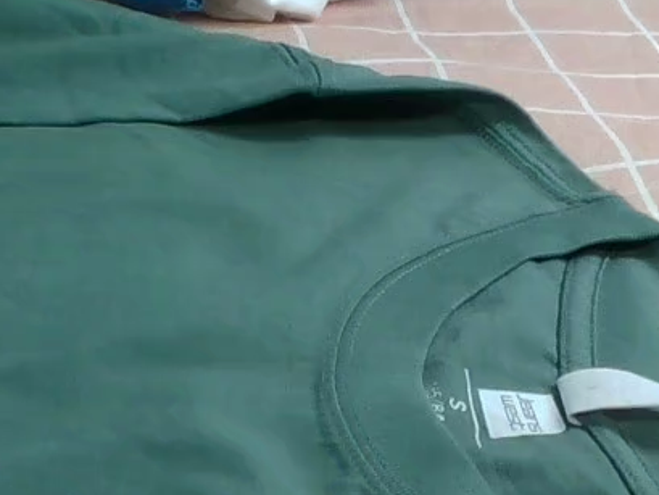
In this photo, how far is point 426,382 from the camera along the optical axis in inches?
15.94

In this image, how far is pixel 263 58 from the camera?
53.0 cm

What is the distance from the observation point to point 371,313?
42.8 centimetres

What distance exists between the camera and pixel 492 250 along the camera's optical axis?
464 mm

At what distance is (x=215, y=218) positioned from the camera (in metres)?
0.464

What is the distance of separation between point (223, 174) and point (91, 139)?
0.158ft

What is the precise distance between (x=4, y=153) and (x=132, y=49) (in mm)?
74

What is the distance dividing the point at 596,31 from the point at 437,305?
25.2 cm

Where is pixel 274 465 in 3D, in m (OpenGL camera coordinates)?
(-0.013, -0.055, -0.366)

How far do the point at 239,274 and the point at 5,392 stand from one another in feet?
0.296

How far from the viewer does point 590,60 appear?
620 millimetres

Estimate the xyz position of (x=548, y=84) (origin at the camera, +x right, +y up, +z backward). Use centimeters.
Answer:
(8.5, 6.4, -59.8)

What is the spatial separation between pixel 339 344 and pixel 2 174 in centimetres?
13.4

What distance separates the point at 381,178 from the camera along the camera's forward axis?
0.499m

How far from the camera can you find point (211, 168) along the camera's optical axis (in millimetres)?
492

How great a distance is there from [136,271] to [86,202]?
0.140 ft

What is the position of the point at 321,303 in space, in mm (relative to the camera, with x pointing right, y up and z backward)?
(-2, -17, -431)

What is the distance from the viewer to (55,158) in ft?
1.584
